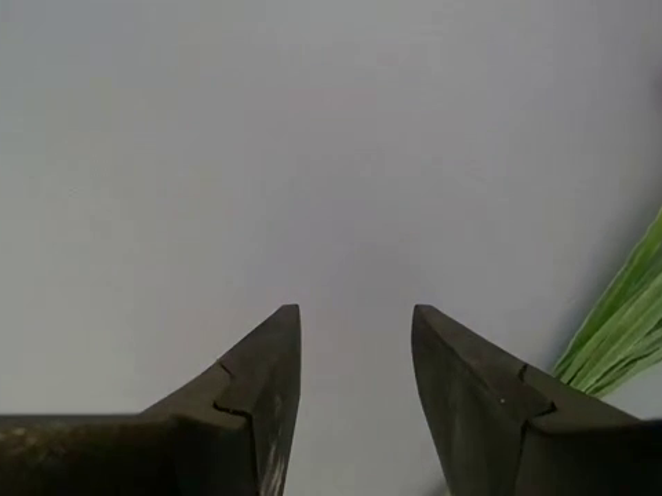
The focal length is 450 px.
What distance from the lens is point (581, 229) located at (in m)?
0.17

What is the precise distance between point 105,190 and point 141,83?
4.9 cm

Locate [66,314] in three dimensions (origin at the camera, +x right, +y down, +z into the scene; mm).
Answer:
(-125, 32, 205)

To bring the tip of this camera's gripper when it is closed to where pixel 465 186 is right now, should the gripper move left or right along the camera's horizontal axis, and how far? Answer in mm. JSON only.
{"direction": "right", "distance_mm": 44}

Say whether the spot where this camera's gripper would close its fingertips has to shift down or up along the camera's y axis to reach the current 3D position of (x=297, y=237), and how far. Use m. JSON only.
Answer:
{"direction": "up", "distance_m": 0.023}

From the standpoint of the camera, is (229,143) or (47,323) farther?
(47,323)

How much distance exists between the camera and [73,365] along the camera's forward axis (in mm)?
208

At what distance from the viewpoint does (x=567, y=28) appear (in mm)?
157

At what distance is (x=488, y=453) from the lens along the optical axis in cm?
6.8

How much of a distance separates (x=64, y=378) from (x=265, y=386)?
0.634 feet

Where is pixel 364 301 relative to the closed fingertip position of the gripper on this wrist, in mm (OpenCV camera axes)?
(7, 3, 73)

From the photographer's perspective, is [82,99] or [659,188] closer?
[659,188]

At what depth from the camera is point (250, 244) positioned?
186mm

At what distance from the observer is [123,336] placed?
202mm

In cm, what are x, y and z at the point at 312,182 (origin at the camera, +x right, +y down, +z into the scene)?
(-0.8, -2.6, 17.8)

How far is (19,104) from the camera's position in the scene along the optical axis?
0.628ft

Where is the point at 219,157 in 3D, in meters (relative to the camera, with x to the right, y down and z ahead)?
(-0.046, -0.037, 0.182)

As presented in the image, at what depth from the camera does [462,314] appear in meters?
0.18

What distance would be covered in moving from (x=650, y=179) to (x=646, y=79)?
35 millimetres

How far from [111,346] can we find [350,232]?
0.411 feet

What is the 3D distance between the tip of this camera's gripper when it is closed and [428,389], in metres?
0.02

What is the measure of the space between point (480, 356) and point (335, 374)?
0.12 m

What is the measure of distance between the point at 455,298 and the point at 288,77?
0.357 feet

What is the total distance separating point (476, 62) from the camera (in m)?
0.16

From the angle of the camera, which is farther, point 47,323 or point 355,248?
point 47,323
